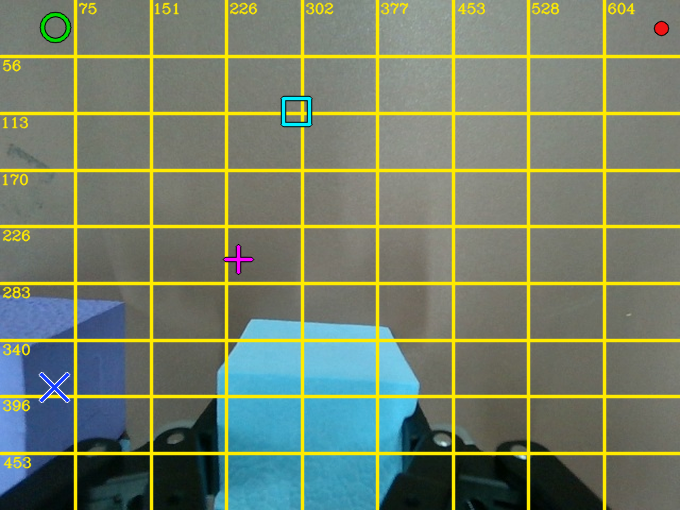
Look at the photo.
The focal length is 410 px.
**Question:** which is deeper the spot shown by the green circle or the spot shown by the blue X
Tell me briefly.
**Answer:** The spot shown by the green circle, by depth.

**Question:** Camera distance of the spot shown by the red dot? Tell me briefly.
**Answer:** Depth: 169 millimeters.

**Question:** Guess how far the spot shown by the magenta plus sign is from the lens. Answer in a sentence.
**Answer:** The camera is 173 millimeters from the spot shown by the magenta plus sign.

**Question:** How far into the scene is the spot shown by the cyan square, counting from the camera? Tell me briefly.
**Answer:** Maybe 167 millimeters.

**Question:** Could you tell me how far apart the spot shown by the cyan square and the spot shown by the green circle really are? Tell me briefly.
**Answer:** ~97 millimeters

